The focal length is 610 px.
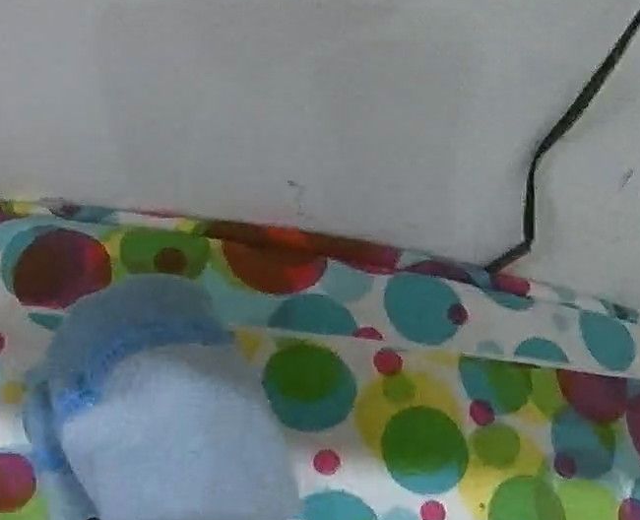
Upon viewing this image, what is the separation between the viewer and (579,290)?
19.6 centimetres

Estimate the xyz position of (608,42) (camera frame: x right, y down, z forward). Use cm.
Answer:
(7.1, -5.4, 12.8)

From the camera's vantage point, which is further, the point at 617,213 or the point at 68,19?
the point at 617,213

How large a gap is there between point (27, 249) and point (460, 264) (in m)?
0.130

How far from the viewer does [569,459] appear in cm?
15.7

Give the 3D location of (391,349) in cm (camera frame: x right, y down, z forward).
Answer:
(2.0, 2.4, 16.3)

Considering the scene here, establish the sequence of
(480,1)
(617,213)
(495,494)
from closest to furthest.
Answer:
(480,1)
(495,494)
(617,213)

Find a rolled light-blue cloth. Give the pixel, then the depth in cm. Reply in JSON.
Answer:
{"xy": [175, 483], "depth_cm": 9.6}

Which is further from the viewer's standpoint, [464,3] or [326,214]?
[326,214]

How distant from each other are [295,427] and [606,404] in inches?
3.98

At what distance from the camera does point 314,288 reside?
168 mm

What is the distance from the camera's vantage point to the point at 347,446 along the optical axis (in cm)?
14.3

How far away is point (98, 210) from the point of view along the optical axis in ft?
0.560

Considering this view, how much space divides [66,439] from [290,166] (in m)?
0.092

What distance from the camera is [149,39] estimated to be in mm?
132

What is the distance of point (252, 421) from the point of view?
111 millimetres

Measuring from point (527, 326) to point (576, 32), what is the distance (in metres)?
0.090

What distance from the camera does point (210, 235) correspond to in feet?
0.566
